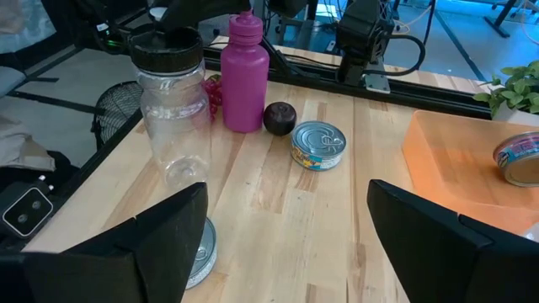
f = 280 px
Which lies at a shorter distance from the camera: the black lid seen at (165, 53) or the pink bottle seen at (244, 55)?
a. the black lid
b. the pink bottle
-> a. the black lid
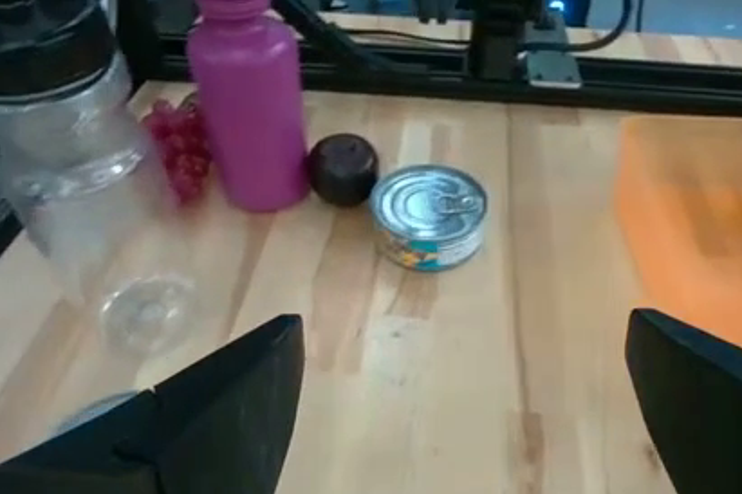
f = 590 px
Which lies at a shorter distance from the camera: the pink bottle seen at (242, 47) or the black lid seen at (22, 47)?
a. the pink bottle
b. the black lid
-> b. the black lid
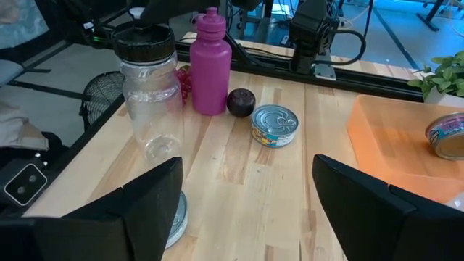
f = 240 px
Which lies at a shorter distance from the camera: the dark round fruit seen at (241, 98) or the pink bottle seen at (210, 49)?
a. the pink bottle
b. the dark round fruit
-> a. the pink bottle
